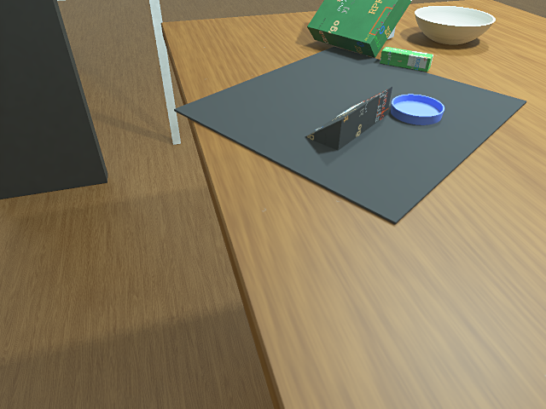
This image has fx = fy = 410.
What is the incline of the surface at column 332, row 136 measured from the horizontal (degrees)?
90

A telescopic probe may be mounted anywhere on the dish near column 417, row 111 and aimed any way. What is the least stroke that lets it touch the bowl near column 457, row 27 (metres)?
0.228

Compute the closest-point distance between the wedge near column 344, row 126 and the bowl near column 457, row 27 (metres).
0.273

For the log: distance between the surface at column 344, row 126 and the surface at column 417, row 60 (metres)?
0.255

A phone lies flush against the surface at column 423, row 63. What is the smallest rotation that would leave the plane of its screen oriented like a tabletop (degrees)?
89

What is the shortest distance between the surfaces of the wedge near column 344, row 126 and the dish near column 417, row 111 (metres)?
0.006

